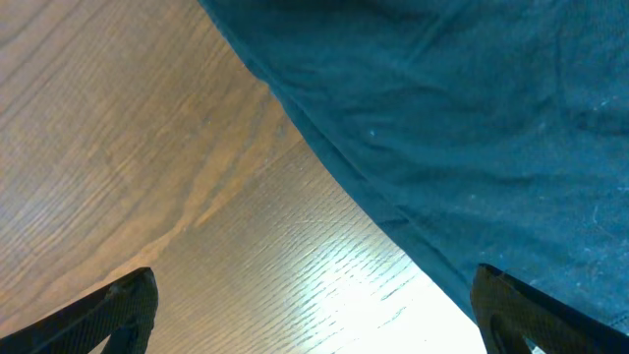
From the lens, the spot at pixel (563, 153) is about 21.6 cm away.
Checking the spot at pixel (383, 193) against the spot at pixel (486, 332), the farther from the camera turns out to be the spot at pixel (383, 193).
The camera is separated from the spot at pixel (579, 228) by 22.3 cm.
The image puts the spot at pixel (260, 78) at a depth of 25.0 cm.
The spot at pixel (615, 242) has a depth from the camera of 22.0 cm.
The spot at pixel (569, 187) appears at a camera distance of 21.9 cm.
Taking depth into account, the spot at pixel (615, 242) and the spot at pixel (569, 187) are 5.0 cm apart.
